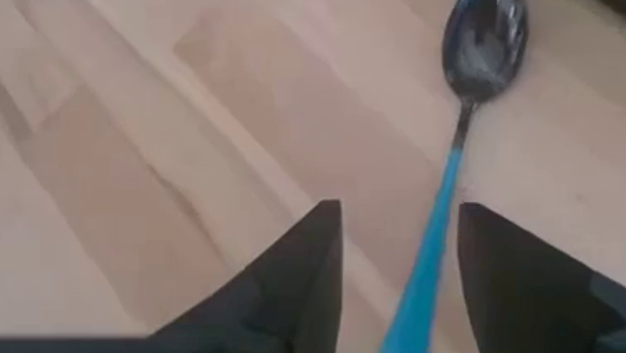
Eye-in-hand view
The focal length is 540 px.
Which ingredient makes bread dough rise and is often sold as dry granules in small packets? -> Yeast
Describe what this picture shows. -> A spoon with a shiny metal bowl and a blue handle lies on a light wooden surface. The two dark fingers of a gripper reach in from the bottom of the view, one on each side of the handle.
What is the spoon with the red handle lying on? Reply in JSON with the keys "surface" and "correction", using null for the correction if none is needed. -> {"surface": "light wood", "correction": "The spoon's handle is blue, not red."}
Determine whether the point at (371, 159) or the point at (25, 226) is closer to the camera. -> The point at (371, 159).
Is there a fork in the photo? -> No, there is no fork in view.
